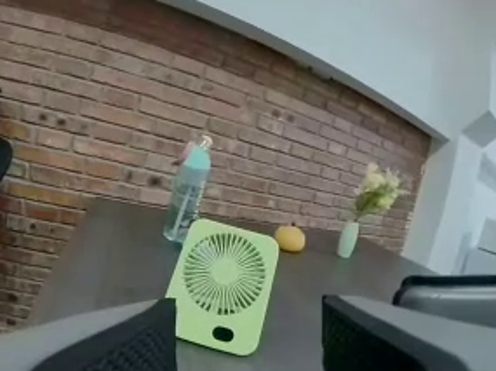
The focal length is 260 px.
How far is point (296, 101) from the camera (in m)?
1.06
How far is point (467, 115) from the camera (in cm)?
131.8
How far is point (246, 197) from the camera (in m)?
1.02
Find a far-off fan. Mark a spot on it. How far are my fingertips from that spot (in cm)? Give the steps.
Where the fingertips would meet: at (277, 290), depth: about 11.0 cm
Far-off fan: at (227, 286), depth: about 33.3 cm
Ahead = object depth - fingertip depth = 33.3 - 11.0 = 22.3 cm
Right of the fingertips: about -5.1 cm
Down from the fingertips: about 10.2 cm
Straight-line distance = sqrt(ahead^2 + right^2 + down^2) = sqrt(22.3^2 + (-5.1)^2 + 10.2^2) = 25.0 cm
